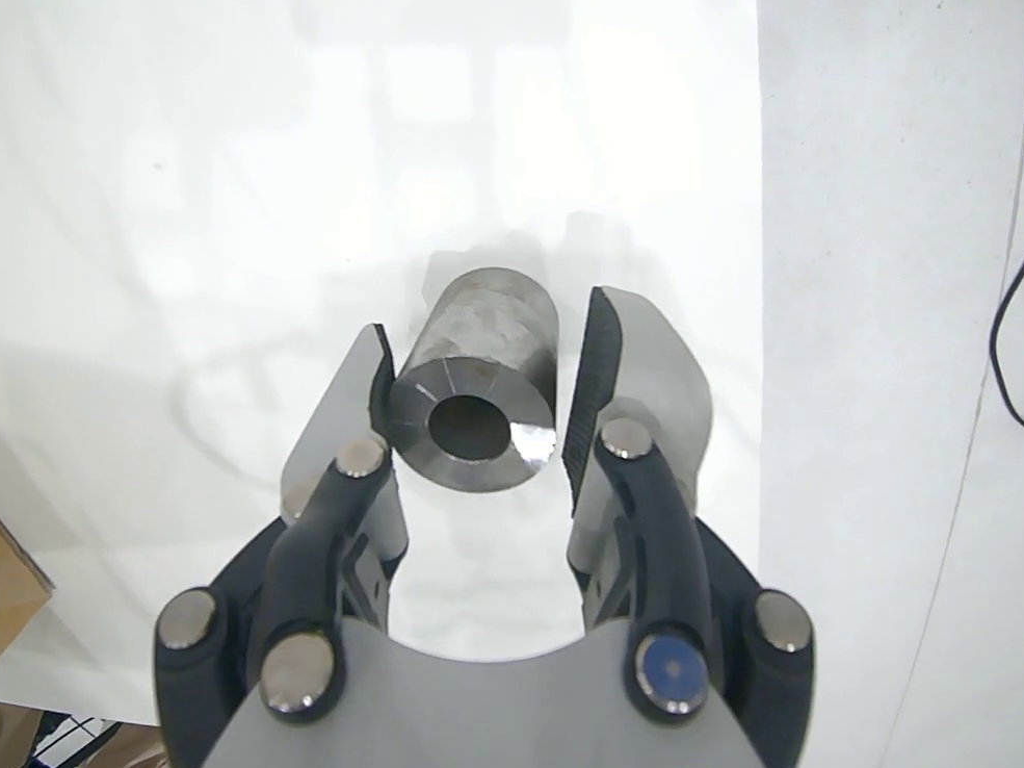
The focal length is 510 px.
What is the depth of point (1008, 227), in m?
0.692
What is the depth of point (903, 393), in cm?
82.9
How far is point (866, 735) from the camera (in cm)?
127.5
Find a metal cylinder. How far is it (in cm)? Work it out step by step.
Position in the image: (474, 388)
Edges: (397, 378), (556, 381)
Apparent span = √((556 − 397)² + (381 − 378)²) = 159 px
Actual span ≈ 3.2 cm
Depth = focal length × actual span / apparent span = 510 × 3.2 / 159 = 10.3 cm
